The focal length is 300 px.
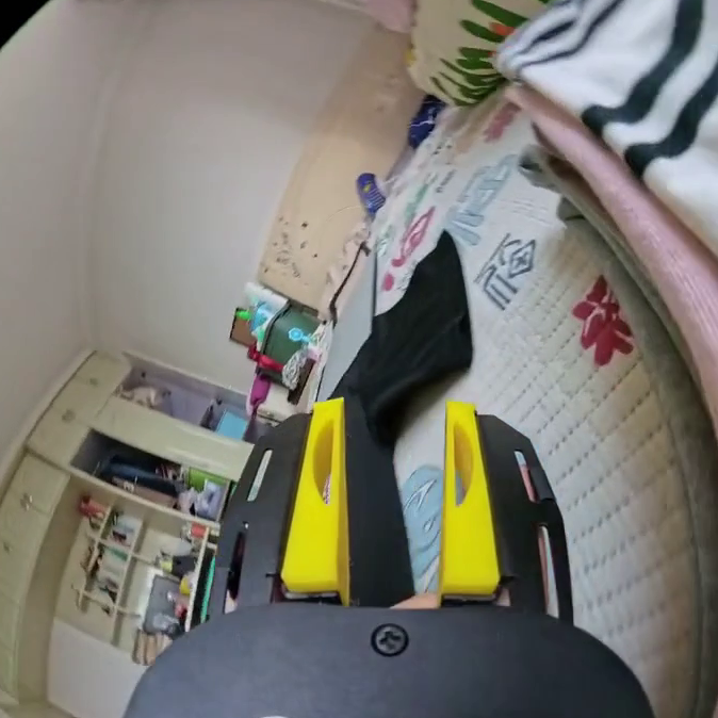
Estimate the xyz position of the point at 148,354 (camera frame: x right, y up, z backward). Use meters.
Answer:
(-3.015, 0.181, -3.776)

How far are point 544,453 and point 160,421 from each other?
4426 millimetres

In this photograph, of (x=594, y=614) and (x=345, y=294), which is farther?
(x=345, y=294)

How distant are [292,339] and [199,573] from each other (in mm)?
2713

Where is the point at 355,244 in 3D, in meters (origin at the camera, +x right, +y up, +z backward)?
(-0.045, 0.989, -2.530)

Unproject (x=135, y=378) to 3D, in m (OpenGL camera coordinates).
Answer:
(-3.325, -0.152, -3.816)

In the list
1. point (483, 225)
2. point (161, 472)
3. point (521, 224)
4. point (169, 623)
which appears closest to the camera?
point (521, 224)

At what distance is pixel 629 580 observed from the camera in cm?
10.9

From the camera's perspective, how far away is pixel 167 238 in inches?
116.22

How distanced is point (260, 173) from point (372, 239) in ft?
5.017

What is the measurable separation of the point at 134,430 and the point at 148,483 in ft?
2.382

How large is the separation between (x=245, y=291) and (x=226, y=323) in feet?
1.714

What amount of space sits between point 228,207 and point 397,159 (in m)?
1.716

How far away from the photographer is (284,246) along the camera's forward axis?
119.95 inches

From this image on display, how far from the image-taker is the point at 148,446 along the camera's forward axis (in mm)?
3214

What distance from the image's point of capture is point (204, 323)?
3.573m

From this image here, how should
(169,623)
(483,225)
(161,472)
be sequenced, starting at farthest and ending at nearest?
(161,472)
(169,623)
(483,225)

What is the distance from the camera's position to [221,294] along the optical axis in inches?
132.77

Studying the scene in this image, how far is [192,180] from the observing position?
2616 mm

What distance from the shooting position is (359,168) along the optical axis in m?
2.547

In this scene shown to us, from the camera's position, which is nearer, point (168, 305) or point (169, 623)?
point (169, 623)

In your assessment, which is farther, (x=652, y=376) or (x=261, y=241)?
(x=261, y=241)

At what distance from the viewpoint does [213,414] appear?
4.222 meters
